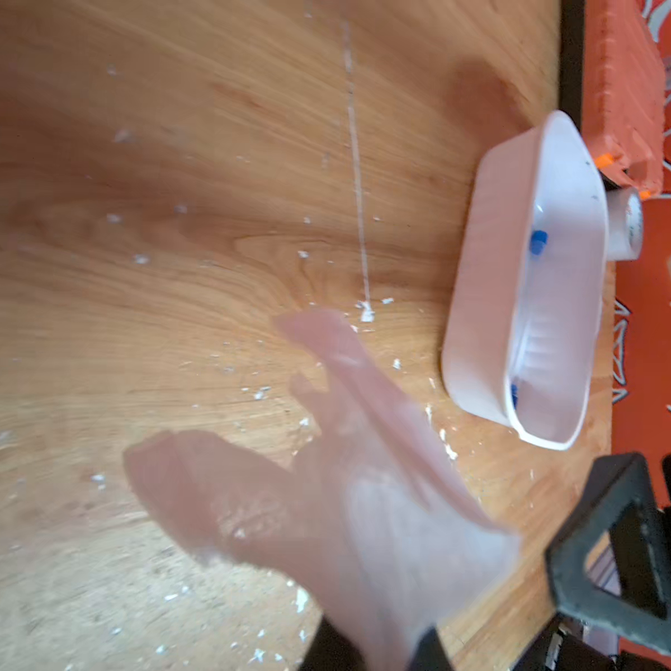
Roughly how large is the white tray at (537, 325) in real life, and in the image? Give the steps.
True span ≈ 22.6 cm
Opposite edges: (506, 425), (557, 111)
Span in the image = √((557 − 506)² + (425 − 111)²) = 318 px
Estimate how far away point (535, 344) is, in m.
0.390
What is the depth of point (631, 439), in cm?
68.4
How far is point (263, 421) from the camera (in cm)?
20.0
